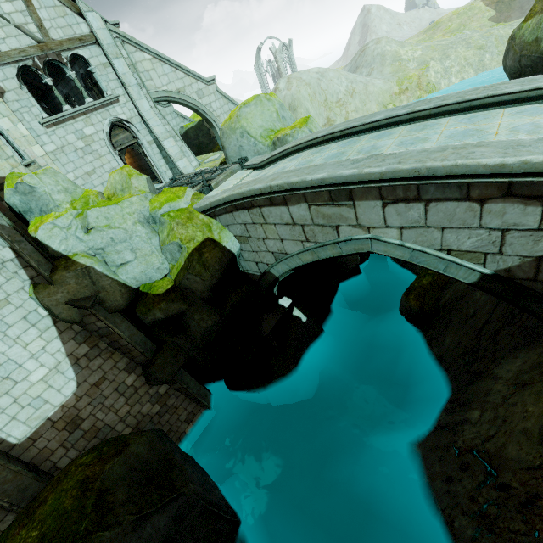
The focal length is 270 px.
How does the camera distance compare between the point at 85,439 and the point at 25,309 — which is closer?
the point at 25,309

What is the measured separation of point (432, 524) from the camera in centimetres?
735

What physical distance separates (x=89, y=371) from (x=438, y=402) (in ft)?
38.9

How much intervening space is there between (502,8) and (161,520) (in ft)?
233

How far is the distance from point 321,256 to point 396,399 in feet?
27.9

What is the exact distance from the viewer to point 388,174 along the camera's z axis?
4.38 meters

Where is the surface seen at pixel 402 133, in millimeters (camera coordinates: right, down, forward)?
(3016, -3172, 6246)

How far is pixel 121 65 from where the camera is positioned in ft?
39.6

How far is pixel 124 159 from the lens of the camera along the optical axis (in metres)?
13.0

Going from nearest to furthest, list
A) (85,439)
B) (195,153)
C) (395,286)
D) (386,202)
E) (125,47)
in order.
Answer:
(386,202), (85,439), (125,47), (395,286), (195,153)

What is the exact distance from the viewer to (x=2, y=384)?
24.2 ft

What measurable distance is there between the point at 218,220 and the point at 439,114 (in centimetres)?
621

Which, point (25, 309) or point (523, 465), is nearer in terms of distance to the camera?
point (523, 465)

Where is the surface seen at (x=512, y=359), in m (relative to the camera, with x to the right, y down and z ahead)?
(6.47, 2.35, 7.27)

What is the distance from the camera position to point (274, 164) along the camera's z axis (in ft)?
31.6

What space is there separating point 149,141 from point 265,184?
10.6m

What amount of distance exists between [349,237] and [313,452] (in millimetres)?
9933

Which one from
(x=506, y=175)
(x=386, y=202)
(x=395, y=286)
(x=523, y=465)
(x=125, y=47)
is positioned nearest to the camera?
(x=506, y=175)

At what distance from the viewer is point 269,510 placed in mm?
10023

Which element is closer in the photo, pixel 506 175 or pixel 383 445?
pixel 506 175

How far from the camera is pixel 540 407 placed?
561cm

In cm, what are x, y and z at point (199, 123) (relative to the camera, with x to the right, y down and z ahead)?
(-493, -1018, 1867)

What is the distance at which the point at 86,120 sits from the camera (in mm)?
11547
